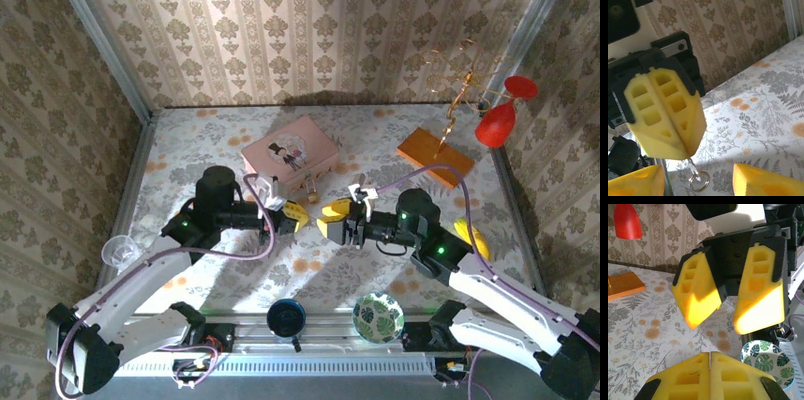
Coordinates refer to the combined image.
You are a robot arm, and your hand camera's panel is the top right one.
Current distance from fingertips to the thin silvery key at (693,167)? [cm] Just the number.
37.8
